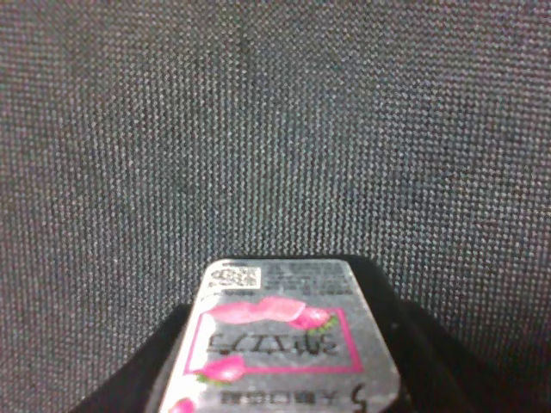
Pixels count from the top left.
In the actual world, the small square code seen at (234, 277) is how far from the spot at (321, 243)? about 1.8 inches
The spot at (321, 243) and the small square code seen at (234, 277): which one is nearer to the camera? the small square code seen at (234, 277)
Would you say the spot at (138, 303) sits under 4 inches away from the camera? no
